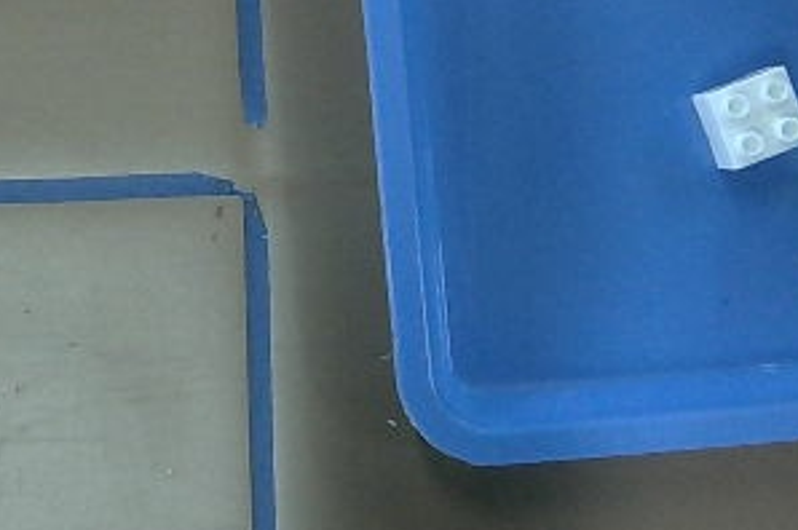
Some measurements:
The width across the block at pixel column 751, row 119 works out to 3.6 cm.
The camera sees the block at pixel column 751, row 119 at a depth of 48.6 cm.
